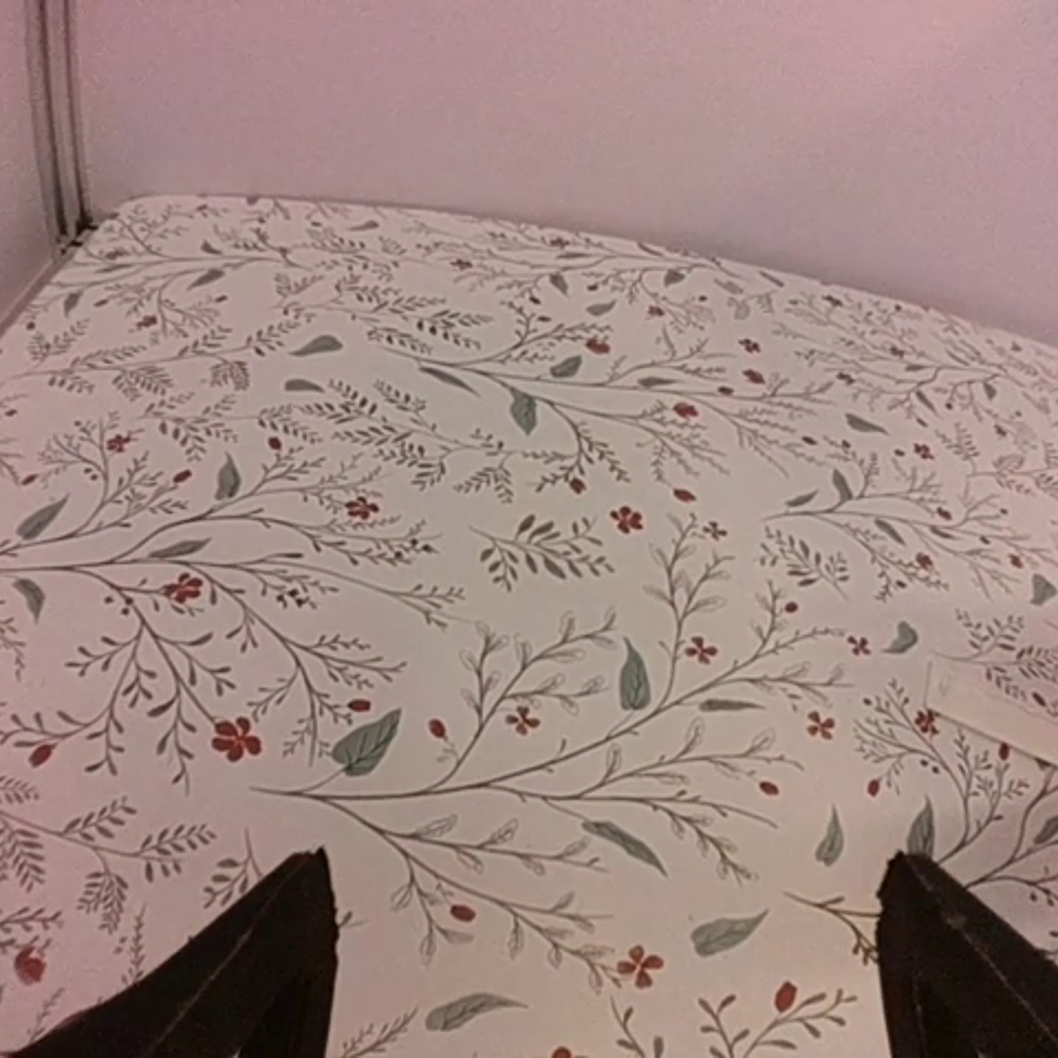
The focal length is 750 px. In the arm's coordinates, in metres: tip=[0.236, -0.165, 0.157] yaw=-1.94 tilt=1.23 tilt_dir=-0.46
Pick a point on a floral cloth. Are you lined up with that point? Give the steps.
Floral cloth: pixel (527, 567)
Where the gripper would land if it went straight down: (490, 1014)
Error right in the image ≈ 0.001 m
Error up in the image ≈ 0.189 m
Image right, in the arm's axes = (cos(yaw), sin(yaw)) = (cos(-1.94), sin(-1.94)) = (-0.361, -0.933)
Image up, in the arm's axes = (-sin(yaw), cos(yaw)) = (0.933, -0.361)
Move = error right · image right + error up · image up = 0.001 · (-0.361, -0.933) + 0.189 · (0.933, -0.361) = (0.176, -0.069) m
Target = tip + move = (0.236, -0.165) + (0.176, -0.069) = (0.412, -0.234) m
Length of the move = √(0.176² + (-0.069)²) = 0.189 m
Lined up (within 0.02 m)? 0.189 ≥ 0.02, so no
